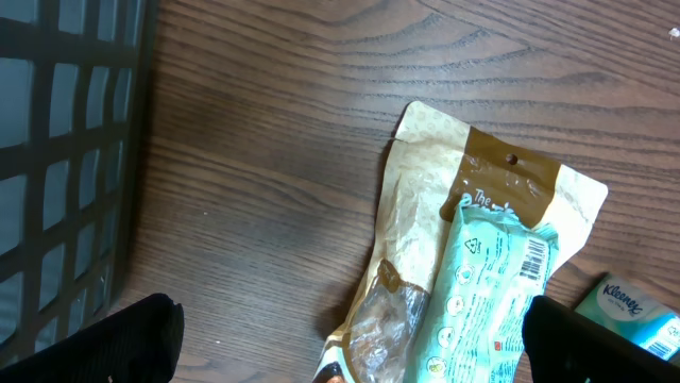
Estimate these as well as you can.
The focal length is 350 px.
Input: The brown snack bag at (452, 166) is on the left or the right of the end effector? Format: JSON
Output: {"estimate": "right"}
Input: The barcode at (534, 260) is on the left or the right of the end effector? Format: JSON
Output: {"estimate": "right"}
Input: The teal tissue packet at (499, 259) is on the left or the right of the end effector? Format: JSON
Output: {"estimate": "right"}
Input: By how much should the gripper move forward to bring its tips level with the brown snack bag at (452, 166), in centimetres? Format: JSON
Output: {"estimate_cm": 13}
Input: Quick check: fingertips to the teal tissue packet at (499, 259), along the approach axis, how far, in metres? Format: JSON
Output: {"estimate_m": 0.10}
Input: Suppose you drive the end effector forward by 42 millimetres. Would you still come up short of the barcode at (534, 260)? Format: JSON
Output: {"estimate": true}
